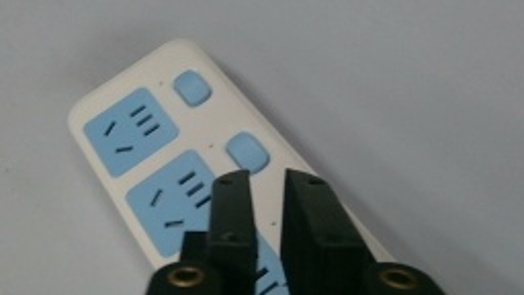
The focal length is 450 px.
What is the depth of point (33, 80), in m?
0.256
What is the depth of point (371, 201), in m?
0.189
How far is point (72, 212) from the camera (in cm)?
21.4
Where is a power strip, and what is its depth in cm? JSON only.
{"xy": [168, 128], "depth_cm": 18.9}
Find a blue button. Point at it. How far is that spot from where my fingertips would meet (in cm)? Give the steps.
Where the fingertips would meet: pixel (255, 197), depth ≈ 11.2 cm
Blue button: pixel (246, 150), depth ≈ 17.7 cm
Ahead = object depth - fingertip depth = 17.7 - 11.2 = 6.5 cm
Right of the fingertips ≈ 0.2 cm
Down from the fingertips ≈ -1.5 cm
Straight-line distance = √(ahead² + right² + down²) = √(6.5² + 0.2² + (-1.5)²) = 6.7 cm
